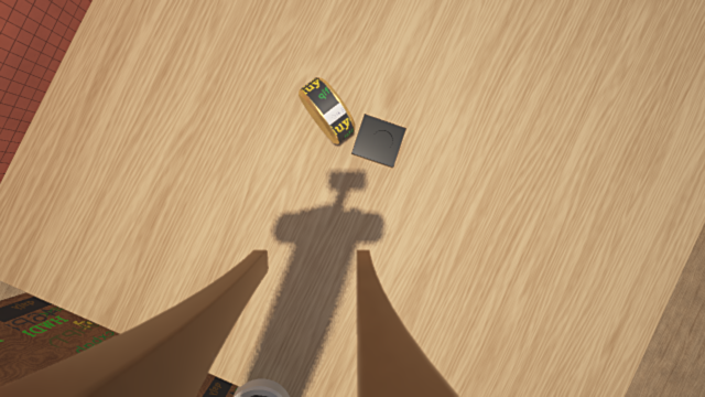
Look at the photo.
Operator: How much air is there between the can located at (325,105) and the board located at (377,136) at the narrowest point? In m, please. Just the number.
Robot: 0.013
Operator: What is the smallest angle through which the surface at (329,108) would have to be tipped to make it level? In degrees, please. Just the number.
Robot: 12
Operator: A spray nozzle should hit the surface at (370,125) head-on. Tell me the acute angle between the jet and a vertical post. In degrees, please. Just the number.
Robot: 0
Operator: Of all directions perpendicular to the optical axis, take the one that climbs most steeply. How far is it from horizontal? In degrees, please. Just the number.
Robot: 3
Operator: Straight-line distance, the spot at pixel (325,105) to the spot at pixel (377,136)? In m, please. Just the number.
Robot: 0.108
